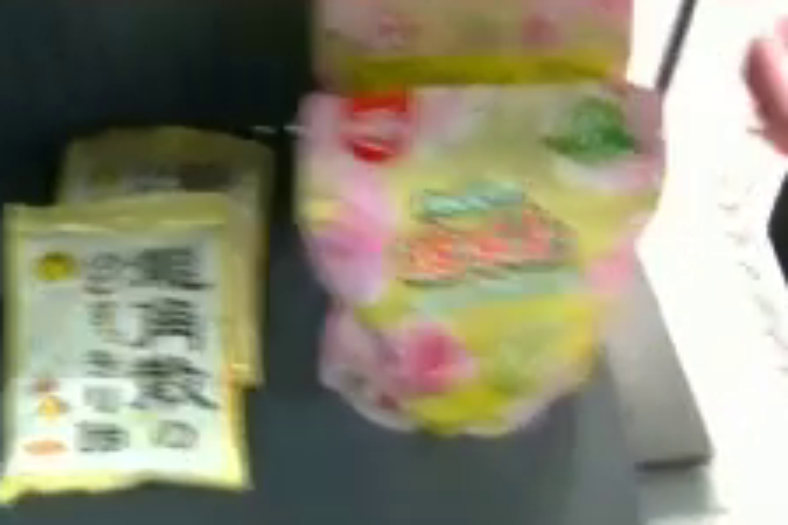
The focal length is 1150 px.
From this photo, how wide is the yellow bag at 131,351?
121 mm

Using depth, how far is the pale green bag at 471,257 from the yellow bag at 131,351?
195 mm

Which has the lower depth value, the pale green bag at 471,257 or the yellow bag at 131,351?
the pale green bag

